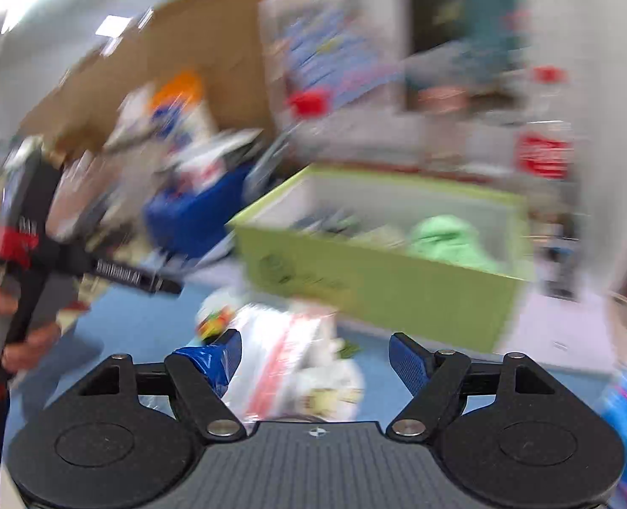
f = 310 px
The camera is separated from the point at x=522, y=255 by 9 inches.
The depth of the point at x=166, y=369 is 3 inches.
Seen from the camera, of the point at x=367, y=199 and the point at x=145, y=369 the further one is the point at x=367, y=199.
How much farther the point at x=301, y=64 is than the point at x=253, y=291 from the camera: 3 inches.
The point at x=274, y=329 appears at a camera distance of 9 inches.
